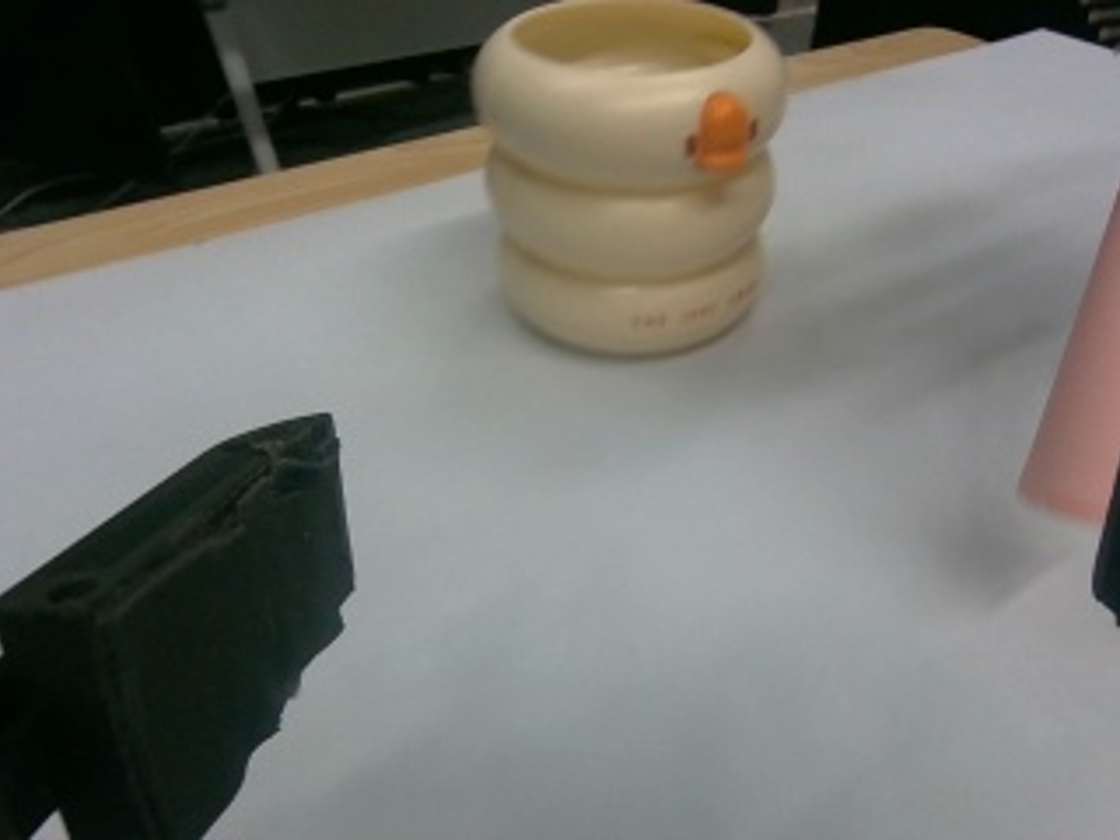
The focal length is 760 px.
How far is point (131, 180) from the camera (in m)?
1.520
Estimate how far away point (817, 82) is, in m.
0.513
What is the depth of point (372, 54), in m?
1.564
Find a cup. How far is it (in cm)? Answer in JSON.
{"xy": [635, 180], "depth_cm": 22.7}
